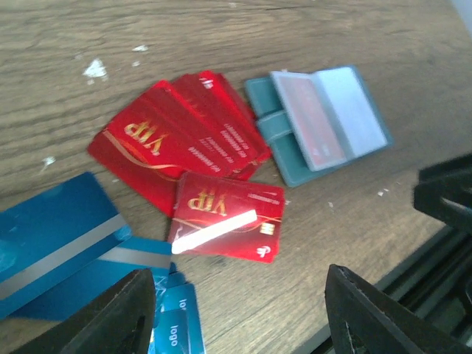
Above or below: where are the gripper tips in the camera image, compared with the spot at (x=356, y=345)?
Above
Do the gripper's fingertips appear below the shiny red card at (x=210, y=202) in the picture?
Yes
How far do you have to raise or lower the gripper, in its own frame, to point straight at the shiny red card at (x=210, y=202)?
Down 3.3 centimeters
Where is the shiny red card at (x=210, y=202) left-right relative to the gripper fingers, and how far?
Left 2.2 centimeters
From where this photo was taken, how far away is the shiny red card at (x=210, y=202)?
Roughly 21.3 centimeters
